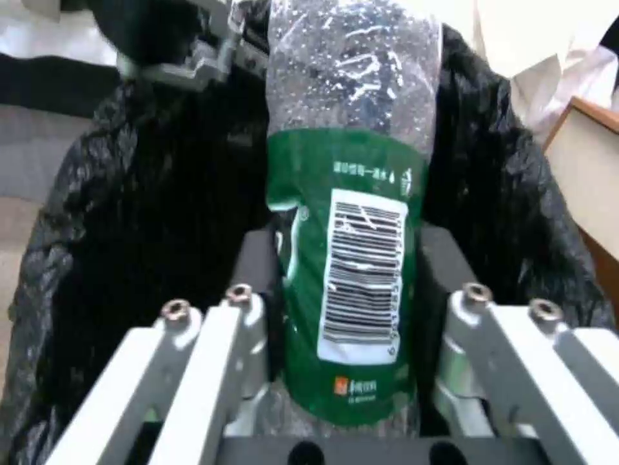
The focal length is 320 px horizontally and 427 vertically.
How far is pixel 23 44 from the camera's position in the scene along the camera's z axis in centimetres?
41.2

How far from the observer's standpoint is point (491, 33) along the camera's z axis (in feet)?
1.786

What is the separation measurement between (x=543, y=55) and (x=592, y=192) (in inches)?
11.49

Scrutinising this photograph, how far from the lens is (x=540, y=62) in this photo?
1.902ft

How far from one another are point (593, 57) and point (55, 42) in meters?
1.129

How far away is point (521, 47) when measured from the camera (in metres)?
0.517

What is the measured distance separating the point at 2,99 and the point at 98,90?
0.148m

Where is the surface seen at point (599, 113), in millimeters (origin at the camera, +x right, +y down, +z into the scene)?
(597, -186, 644)

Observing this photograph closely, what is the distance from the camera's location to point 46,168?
1.849 feet

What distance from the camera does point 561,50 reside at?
557 millimetres

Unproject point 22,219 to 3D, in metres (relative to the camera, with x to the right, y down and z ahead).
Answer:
(-0.532, -0.021, 0.574)

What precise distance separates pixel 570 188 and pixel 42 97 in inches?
40.95

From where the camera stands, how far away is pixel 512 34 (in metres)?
0.526

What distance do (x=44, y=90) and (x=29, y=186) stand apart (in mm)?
172

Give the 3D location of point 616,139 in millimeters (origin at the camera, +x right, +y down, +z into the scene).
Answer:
(614, -142, 627)

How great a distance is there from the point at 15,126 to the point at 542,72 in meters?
0.947

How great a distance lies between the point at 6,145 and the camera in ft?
1.754

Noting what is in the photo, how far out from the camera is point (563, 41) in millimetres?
543

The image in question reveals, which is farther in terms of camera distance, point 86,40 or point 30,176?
point 30,176
